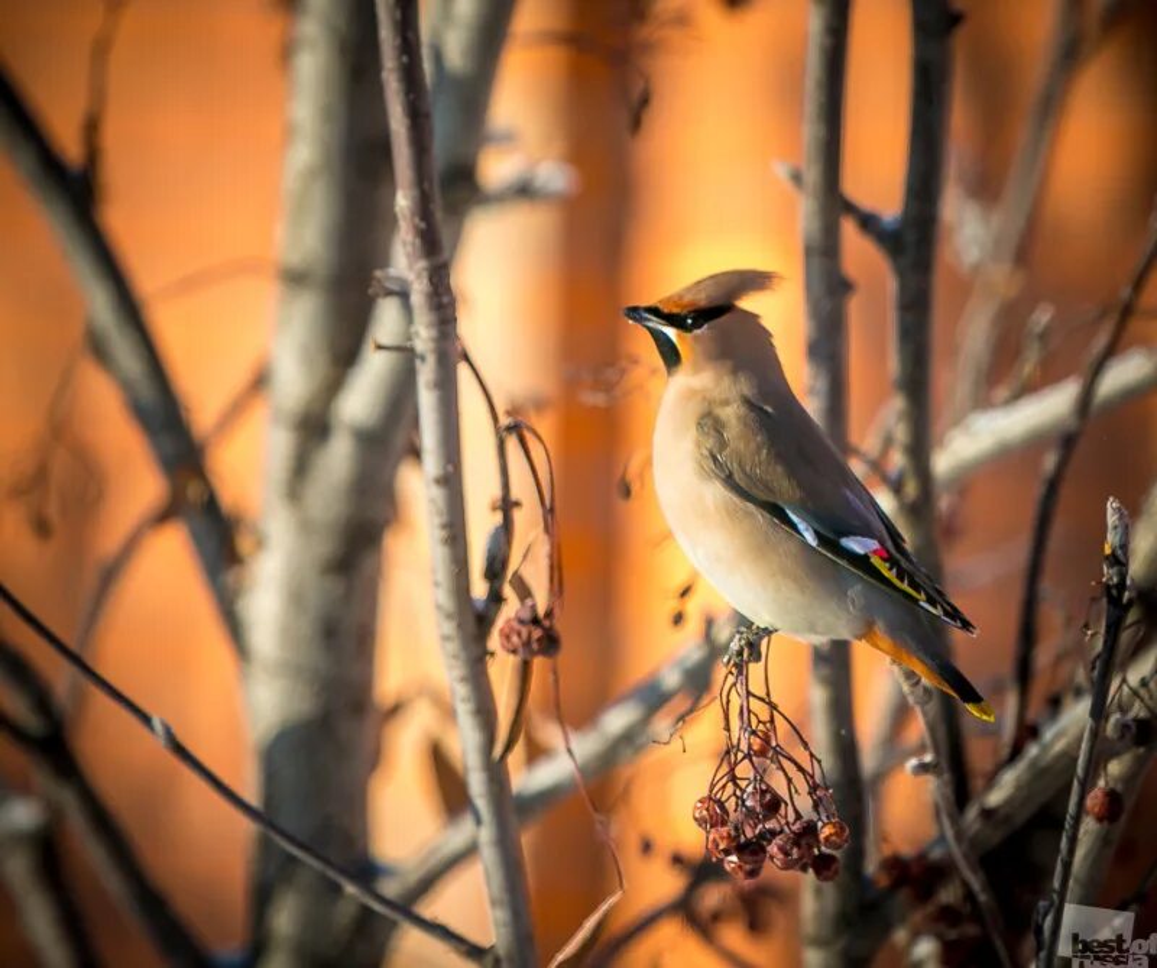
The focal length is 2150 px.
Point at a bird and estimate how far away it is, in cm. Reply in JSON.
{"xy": [780, 495], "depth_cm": 70.4}
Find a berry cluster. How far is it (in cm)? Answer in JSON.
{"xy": [765, 789], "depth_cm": 68.4}
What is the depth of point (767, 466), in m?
0.707
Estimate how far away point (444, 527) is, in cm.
74.4
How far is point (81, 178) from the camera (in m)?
0.992
